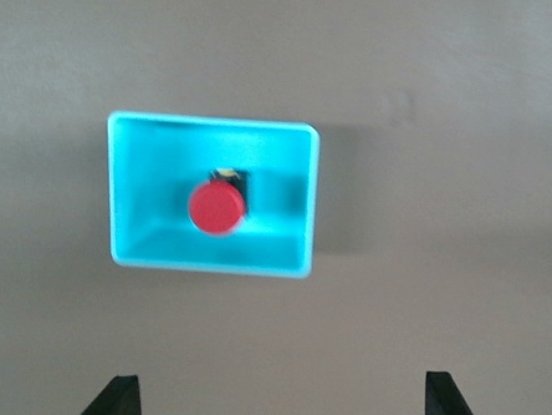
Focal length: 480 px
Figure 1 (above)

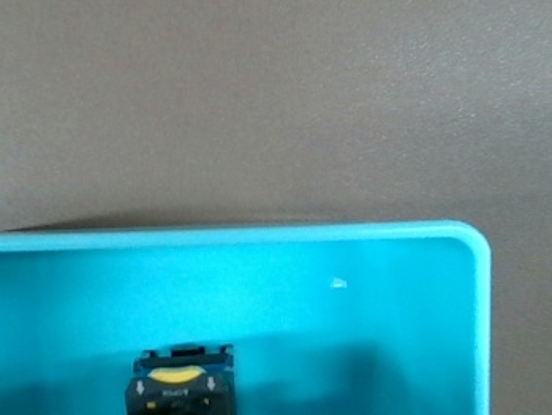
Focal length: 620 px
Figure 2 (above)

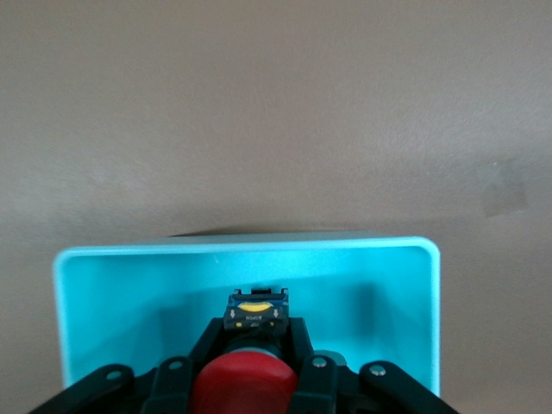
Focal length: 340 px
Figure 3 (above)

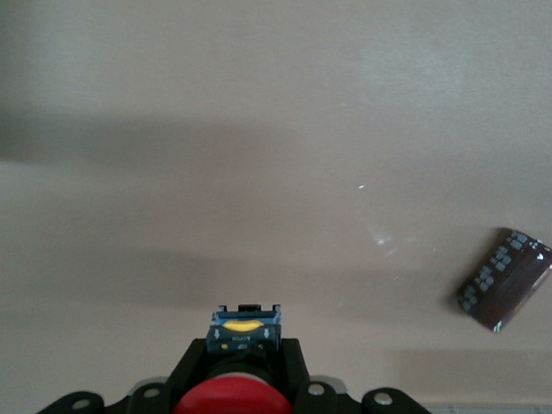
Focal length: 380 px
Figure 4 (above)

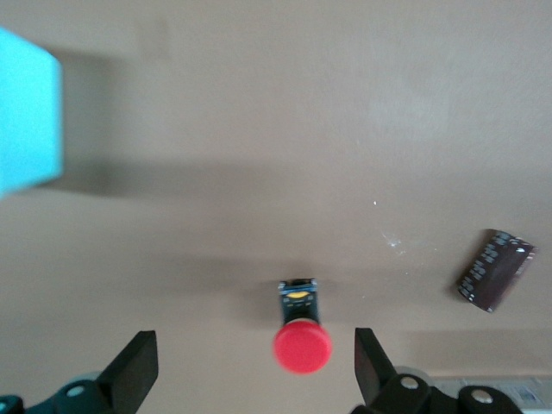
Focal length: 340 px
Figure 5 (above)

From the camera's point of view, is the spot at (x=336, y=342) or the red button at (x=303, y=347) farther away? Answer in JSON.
{"value": "spot at (x=336, y=342)"}
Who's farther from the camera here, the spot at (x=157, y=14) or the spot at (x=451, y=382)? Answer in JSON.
{"value": "spot at (x=451, y=382)"}
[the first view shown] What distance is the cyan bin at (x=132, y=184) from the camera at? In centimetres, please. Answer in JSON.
{"value_cm": 37.2}
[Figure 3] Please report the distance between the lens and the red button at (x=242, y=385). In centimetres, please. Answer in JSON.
{"value_cm": 10.8}
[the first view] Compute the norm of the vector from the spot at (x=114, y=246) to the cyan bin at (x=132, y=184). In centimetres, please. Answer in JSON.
{"value_cm": 4.7}
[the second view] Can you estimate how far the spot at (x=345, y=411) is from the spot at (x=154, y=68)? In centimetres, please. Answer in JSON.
{"value_cm": 12.5}
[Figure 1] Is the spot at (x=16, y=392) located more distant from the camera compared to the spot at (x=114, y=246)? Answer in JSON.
{"value": true}
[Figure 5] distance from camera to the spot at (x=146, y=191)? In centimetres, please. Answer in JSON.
{"value_cm": 27.4}
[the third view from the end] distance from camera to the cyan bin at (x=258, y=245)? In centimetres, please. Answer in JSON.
{"value_cm": 13.0}
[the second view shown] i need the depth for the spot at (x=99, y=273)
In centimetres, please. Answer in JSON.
{"value_cm": 19.0}
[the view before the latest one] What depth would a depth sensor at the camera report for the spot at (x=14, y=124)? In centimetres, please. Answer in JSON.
{"value_cm": 22.6}
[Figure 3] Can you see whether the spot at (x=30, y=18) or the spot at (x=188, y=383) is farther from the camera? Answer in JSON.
{"value": "spot at (x=30, y=18)"}
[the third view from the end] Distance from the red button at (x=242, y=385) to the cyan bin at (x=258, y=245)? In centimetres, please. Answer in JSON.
{"value_cm": 4.9}
